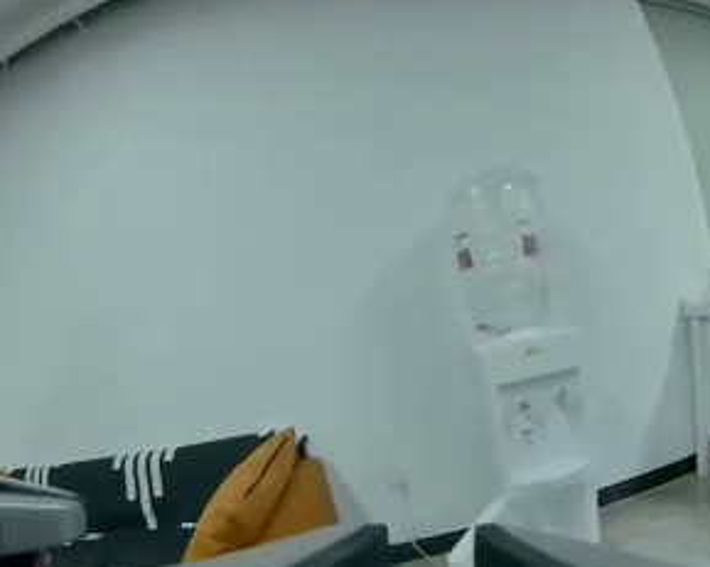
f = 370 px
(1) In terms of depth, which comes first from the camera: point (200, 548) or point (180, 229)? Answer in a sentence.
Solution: When point (200, 548) and point (180, 229) are compared by distance to the camera, the closer is point (200, 548).
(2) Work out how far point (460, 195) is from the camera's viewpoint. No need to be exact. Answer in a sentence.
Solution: The picture puts point (460, 195) at a depth of 4 feet.
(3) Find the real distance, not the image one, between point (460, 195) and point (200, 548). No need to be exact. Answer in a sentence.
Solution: Point (460, 195) and point (200, 548) are 4 feet apart.
